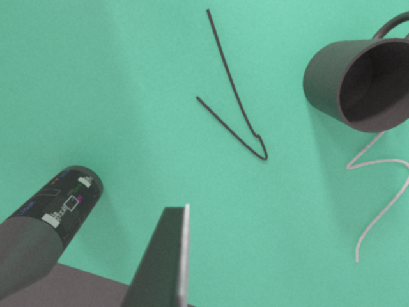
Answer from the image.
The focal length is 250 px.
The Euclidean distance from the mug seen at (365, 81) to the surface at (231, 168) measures 20.8cm.
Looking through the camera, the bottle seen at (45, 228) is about 26.1cm away.
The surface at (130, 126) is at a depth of 35.3cm.
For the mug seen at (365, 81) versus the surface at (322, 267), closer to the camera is the mug seen at (365, 81).
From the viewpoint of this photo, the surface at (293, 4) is 29.8cm away.
